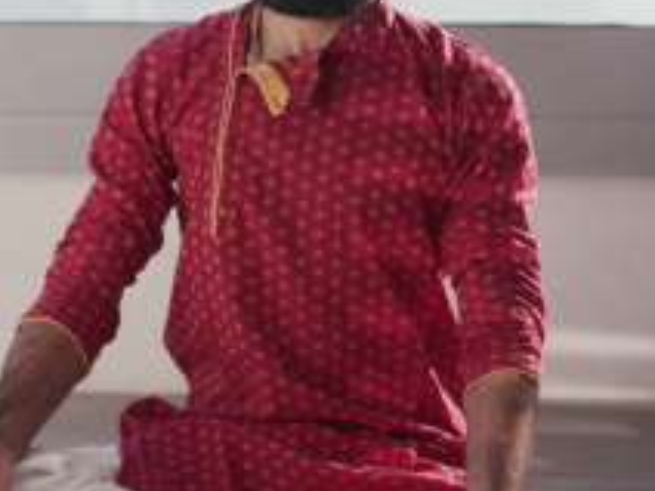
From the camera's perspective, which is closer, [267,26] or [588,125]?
[267,26]

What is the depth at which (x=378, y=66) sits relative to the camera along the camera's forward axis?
283 centimetres

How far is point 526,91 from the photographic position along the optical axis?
14.0 ft

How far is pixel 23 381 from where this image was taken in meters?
2.67

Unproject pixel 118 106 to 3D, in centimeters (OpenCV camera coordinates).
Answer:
(-27, -18, 290)

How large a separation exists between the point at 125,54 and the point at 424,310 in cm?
164

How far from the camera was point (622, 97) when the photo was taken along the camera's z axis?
4262 millimetres

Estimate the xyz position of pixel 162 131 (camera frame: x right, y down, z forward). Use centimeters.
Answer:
(-21, -15, 290)

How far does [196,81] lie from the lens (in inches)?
113

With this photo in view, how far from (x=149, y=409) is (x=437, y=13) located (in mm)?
1599

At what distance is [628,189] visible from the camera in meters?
4.31

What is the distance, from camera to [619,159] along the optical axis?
4.27 meters

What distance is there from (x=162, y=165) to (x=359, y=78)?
0.95ft

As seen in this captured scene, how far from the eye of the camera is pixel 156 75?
2.90m

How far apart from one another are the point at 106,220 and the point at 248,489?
38cm

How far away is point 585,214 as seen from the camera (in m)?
4.31

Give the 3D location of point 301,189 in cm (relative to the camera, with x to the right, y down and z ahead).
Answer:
(-3, -7, 279)

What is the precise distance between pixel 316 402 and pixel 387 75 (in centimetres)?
42

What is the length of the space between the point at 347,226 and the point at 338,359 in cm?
17

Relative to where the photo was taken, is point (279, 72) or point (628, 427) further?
point (628, 427)
